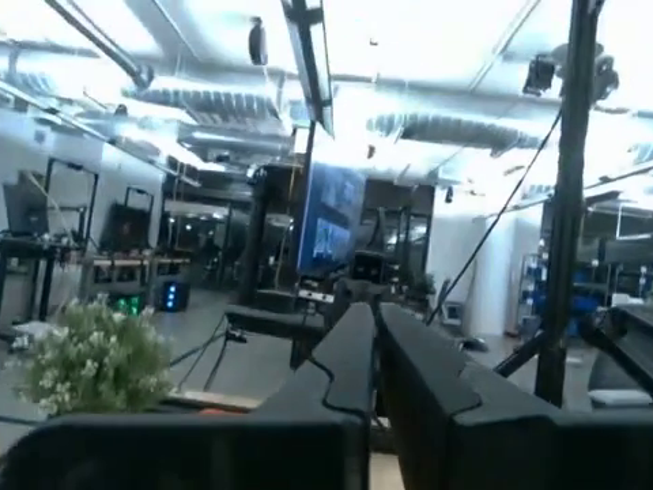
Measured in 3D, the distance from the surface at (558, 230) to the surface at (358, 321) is 0.76 meters.
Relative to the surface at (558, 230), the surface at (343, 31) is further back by 3.15 meters.
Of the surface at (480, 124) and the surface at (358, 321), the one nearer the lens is the surface at (358, 321).
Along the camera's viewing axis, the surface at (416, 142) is 5.01 meters out.
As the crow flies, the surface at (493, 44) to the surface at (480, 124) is 0.98 meters.
